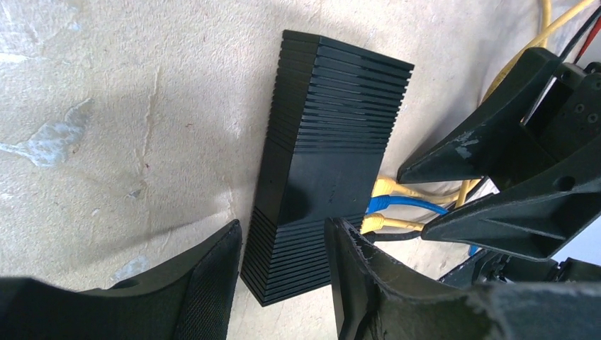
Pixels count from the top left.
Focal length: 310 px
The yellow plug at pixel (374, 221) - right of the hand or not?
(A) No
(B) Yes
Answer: (B)
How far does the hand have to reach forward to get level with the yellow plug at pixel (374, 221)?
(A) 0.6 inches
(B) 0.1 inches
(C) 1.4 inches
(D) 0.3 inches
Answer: (C)
